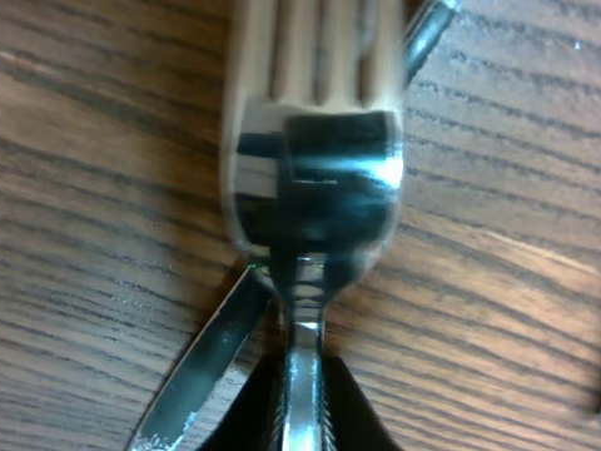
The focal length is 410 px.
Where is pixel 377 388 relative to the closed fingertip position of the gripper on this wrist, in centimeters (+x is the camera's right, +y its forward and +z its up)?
(1.9, 0.5, -0.6)

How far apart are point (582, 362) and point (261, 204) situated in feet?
0.30

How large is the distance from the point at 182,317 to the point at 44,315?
1.13 inches

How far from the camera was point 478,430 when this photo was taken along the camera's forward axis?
10.8 centimetres

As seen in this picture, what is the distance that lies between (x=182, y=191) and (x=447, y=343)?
7.0cm

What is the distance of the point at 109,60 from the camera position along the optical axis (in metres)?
0.07

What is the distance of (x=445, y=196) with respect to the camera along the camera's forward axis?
83 mm

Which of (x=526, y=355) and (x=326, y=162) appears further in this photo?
(x=526, y=355)

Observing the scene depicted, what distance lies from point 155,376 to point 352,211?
0.06m

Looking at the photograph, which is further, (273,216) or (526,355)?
(526,355)

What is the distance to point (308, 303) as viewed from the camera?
3.22 inches

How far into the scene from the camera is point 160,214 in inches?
3.15

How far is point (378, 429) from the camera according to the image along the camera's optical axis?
0.06 metres

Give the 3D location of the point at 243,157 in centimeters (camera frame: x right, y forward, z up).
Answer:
(-1.0, 6.9, 1.1)

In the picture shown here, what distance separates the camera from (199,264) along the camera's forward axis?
84 mm

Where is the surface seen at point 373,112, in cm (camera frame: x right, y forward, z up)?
(1.2, 6.8, 1.9)

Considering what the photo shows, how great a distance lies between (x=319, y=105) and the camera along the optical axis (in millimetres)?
67

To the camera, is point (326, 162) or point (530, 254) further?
point (530, 254)

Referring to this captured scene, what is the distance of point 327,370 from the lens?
0.271 feet

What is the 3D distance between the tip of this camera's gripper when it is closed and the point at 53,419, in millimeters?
60

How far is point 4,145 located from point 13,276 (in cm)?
2.7

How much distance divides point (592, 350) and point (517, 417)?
2.6 centimetres

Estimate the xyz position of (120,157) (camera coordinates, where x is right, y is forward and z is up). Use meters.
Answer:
(-0.033, 0.075, 0.013)

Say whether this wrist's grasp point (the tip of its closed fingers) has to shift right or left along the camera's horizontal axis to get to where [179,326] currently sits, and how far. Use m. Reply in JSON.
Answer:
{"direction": "left", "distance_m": 0.026}
